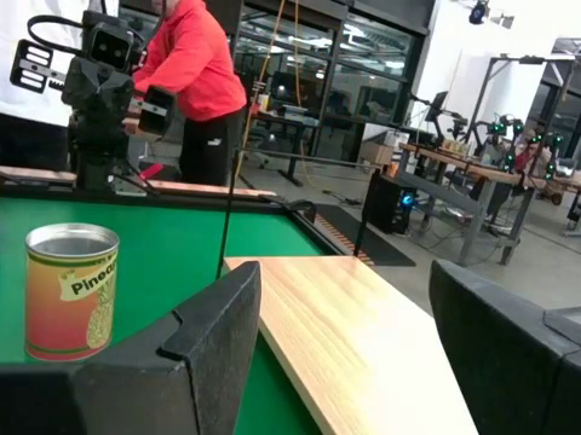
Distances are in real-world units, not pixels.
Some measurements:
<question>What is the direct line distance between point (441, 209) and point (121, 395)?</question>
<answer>approximately 3.91 m</answer>
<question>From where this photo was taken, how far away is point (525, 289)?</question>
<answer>approximately 2.73 m</answer>
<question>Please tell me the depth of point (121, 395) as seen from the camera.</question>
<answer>approximately 0.04 m</answer>
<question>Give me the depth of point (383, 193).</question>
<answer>approximately 3.44 m</answer>
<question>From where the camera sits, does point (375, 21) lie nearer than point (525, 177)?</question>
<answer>no</answer>
